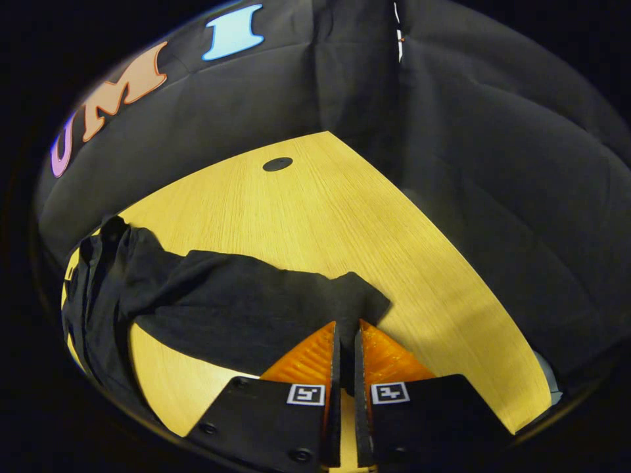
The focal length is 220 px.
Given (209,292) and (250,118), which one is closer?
(209,292)

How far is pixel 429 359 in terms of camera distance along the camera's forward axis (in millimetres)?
121

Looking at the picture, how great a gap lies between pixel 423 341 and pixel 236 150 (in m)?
0.582

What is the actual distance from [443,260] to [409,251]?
0.117 ft

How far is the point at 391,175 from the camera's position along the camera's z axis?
2.175 ft

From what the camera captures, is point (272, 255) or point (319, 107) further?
point (319, 107)

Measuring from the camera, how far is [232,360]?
0.137m

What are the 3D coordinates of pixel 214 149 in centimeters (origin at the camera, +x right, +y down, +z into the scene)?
(-26.8, -26.2, 48.1)

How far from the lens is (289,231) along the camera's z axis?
0.241 metres

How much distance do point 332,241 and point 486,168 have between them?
41.8 centimetres

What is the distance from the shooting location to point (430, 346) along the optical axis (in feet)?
0.420

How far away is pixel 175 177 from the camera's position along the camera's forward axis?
497 millimetres

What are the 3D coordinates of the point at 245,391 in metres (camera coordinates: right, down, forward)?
(-0.030, 0.065, 0.059)

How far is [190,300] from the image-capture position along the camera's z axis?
18.4 cm

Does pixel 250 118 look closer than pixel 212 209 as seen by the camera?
No

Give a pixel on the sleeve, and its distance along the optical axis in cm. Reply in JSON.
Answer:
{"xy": [268, 309], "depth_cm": 17.2}

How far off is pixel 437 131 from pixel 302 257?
505mm

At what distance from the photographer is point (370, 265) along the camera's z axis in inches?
7.55

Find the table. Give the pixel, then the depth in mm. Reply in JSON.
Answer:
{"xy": [334, 203], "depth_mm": 263}
